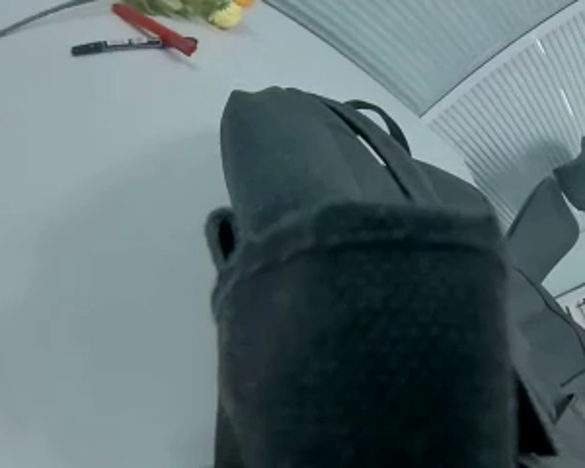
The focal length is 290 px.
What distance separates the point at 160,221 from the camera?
0.198m

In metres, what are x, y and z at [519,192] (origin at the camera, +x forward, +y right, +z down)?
(0.916, 0.822, -0.213)

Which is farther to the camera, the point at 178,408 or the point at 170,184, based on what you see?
the point at 170,184

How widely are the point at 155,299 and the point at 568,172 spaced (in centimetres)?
104.7

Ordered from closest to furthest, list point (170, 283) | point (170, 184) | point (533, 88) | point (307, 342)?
1. point (307, 342)
2. point (170, 283)
3. point (170, 184)
4. point (533, 88)

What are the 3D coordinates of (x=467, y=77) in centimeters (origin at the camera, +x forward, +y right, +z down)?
(66.7, 40.3, -43.5)

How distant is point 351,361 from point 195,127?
257mm

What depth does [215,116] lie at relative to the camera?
0.290 m

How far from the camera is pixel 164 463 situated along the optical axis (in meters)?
0.115

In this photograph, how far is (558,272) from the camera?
134.2cm

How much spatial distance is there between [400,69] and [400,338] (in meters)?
0.794

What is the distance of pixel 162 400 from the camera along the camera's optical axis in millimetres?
134

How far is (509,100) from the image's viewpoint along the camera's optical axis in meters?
0.684

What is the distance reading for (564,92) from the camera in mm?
620

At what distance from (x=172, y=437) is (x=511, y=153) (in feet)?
3.550

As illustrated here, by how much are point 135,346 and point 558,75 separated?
1.029m

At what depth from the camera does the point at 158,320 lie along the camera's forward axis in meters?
0.160

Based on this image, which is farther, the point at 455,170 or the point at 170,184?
the point at 455,170

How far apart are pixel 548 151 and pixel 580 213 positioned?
49.3 centimetres

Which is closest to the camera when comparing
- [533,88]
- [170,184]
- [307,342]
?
[307,342]

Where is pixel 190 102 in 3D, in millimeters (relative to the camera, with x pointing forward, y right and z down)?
(283, -96, -119)

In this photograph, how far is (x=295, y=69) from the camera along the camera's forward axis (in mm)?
459
